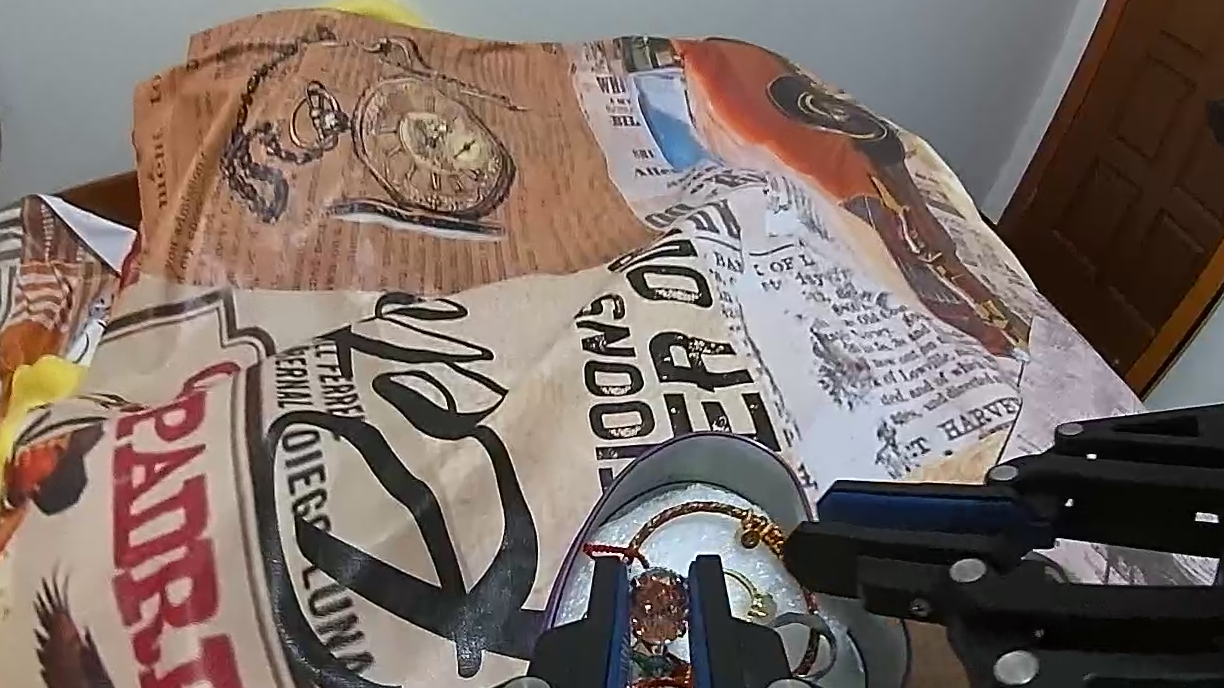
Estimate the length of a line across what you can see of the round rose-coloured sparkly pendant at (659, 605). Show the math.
Physical size ≈ 1.8 cm
Opposite edges: (659, 568), (659, 646)
Apparent size = 646 - 568 = 78 px
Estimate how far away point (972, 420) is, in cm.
24.2
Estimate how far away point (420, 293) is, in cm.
33.8
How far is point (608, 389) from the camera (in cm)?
22.9
